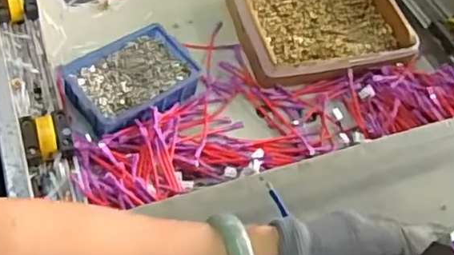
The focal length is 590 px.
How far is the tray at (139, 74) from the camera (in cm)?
71.6
